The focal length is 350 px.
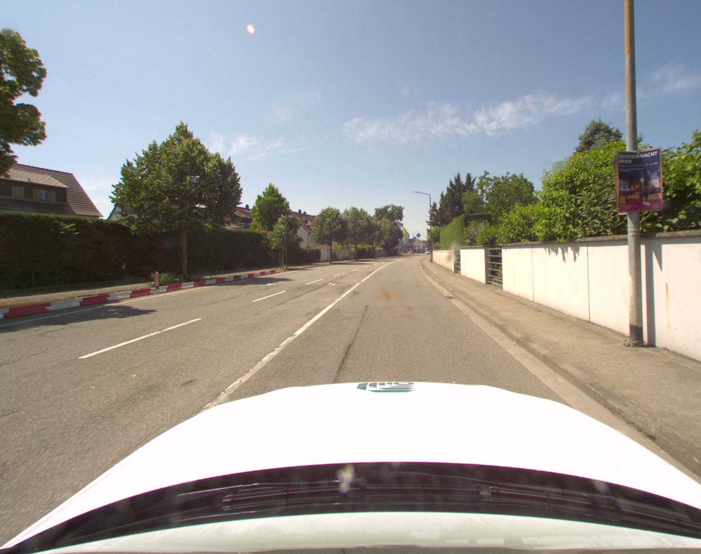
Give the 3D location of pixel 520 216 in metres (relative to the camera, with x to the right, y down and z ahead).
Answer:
(5.32, -1.85, 10.37)

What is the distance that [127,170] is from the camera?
19670 millimetres

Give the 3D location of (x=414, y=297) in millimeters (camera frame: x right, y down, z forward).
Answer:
(2156, 628, 11399)

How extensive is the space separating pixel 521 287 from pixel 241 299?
29.2 ft

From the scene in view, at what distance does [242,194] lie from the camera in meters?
22.6

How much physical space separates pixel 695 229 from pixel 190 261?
28308 millimetres

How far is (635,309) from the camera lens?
4.71m

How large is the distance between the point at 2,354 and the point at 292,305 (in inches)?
225

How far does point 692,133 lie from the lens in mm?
3646

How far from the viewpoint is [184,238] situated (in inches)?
1052

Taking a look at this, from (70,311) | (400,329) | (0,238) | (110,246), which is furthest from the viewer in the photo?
(110,246)

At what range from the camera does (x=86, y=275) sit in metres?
20.5

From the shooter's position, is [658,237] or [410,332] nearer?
[658,237]

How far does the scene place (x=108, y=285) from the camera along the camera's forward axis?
68.6ft

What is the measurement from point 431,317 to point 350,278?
1222 centimetres

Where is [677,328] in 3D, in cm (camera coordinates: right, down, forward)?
(423, 66, 422)

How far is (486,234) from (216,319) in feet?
37.9

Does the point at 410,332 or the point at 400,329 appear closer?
the point at 410,332

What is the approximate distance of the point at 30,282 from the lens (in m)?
18.0

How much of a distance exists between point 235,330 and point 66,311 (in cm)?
672

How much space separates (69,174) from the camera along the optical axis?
42454mm

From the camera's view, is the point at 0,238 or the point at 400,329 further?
the point at 0,238

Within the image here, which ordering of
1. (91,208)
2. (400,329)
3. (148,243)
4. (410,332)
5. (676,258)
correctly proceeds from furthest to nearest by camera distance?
(91,208), (148,243), (400,329), (410,332), (676,258)
